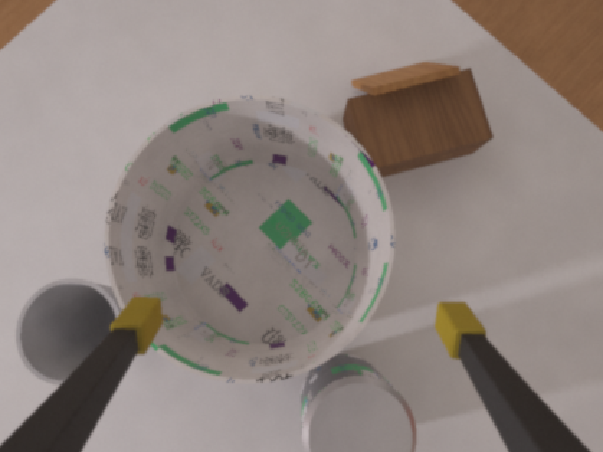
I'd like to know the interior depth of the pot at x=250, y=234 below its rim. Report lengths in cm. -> 12.4
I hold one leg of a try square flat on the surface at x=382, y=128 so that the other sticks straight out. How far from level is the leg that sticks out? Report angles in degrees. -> 90
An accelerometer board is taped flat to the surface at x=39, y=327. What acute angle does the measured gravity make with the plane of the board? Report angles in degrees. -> 5
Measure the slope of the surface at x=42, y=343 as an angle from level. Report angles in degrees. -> 85
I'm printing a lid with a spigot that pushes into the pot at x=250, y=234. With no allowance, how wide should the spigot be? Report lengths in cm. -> 17.8
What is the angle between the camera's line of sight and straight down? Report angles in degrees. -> 8
